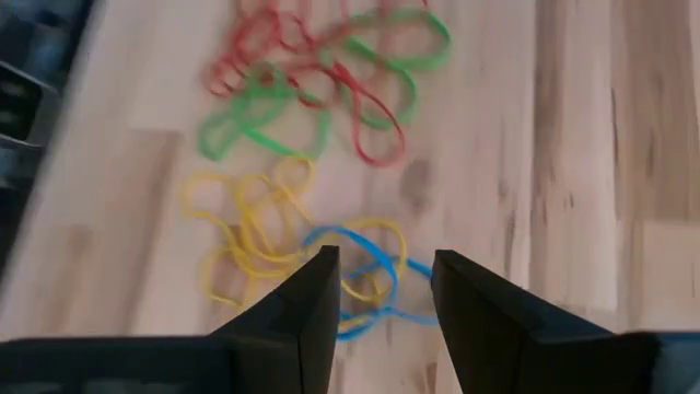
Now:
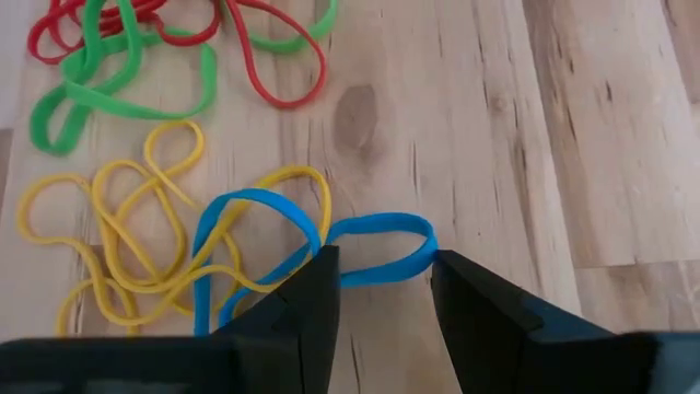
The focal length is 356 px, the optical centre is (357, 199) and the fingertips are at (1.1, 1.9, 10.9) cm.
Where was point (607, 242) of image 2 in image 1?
[551, 288]
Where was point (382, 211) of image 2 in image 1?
[421, 244]
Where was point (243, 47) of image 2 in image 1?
[351, 117]
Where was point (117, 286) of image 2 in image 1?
[247, 254]
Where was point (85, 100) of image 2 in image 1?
[237, 127]
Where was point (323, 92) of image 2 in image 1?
[399, 159]
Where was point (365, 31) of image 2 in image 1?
[432, 127]
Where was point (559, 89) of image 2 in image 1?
[543, 191]
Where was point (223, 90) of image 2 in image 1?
[332, 142]
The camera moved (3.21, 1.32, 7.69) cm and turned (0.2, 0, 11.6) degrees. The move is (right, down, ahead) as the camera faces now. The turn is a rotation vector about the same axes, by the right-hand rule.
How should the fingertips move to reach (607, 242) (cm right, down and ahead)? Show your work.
Match in image 1: (551, 288)
Lens distortion: small
Corrected for the turn = (551, 288) rotated by (-0.2, 0, -11.6) degrees = (565, 248)
Disparity in x = 565 − 607 = -42 px
Pixels from centre = 565 − 357 = 208 px
Depth = (focal length × move right − pixels from centre × move ahead) ÷ disparity = (356 × 3.21 − 208 × 7.69) ÷ (-42) = (1142.76 − 1599.52) ÷ (-42) = -456.76 ÷ (-42) = 10.9 cm
Right of the camera = (x − centre x) × depth ÷ focal length = (607 − 357) × 10.9 ÷ 356 = 7.7 cm
Down from the camera = (y − centre y) × depth ÷ focal length = (242 − 199) × 10.9 ÷ 356 = 1.3 cm
Offset = (right, down, depth) − fingertips = (7.7, 1.3, 10.9) − (1.1, 1.9, 10.9) = (6.6, -0.6, 0.0) cm
If I closed now, would that point be between the fingertips? no
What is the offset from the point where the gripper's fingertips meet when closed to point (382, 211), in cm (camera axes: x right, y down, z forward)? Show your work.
Match in image 1: (421, 244)
Lens distortion: small
Corrected for the turn = (421, 244) rotated by (-0.2, 0, -11.6) degrees = (429, 231)
Disparity in x = 429 − 382 = 47 px
Pixels from centre = 429 − 357 = 72 px
Depth = (focal length × move right − pixels from centre × move ahead) ÷ disparity = (356 × 3.21 − 72 × 7.69) ÷ 47 = (1142.76 − 553.68) ÷ 47 = 589.08 ÷ 47 = 12.5 cm
Right of the camera = (x − centre x) × depth ÷ focal length = (382 − 357) × 12.5 ÷ 356 = 0.9 cm
Down from the camera = (y − centre y) × depth ÷ focal length = (211 − 199) × 12.5 ÷ 356 = 0.4 cm
Offset = (right, down, depth) − fingertips = (0.9, 0.4, 12.5) − (1.1, 1.9, 10.9) = (-0.2, -1.5, 1.6) cm
If I closed now, would that point be between the fingertips? no
